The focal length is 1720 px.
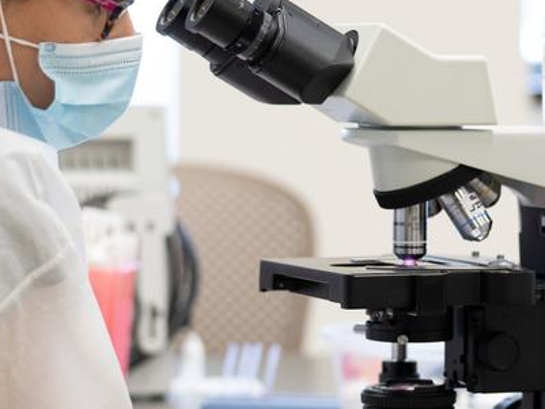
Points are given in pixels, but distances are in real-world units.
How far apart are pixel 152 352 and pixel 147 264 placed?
117mm

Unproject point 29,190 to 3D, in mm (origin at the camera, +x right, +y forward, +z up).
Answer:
(-157, 1124, 9)

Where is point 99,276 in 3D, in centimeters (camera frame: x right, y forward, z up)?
(-20, 202, -8)

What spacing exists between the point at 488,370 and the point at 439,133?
0.18m

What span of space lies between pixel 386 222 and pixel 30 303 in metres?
2.75

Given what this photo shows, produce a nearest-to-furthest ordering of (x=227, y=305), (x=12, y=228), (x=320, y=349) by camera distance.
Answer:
(x=12, y=228), (x=227, y=305), (x=320, y=349)

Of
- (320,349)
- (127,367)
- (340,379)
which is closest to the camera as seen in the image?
(340,379)

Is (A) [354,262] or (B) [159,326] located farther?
(B) [159,326]

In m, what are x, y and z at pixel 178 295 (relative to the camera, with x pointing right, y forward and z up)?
(-0.13, 2.39, -0.13)

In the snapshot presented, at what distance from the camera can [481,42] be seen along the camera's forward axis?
393 centimetres

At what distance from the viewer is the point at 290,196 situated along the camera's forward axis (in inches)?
123

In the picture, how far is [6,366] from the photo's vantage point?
3.67 feet

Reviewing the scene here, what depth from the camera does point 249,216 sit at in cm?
310

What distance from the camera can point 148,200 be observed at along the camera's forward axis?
7.68ft

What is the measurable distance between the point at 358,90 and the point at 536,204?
21cm

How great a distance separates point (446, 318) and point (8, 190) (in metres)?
0.37

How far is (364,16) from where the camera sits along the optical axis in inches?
154

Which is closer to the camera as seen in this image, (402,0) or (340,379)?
(340,379)

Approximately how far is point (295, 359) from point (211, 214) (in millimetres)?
701

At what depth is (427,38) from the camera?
3913 millimetres

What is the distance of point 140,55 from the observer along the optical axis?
148 centimetres

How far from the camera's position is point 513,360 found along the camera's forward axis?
1.29 meters

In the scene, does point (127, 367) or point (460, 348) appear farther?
point (127, 367)
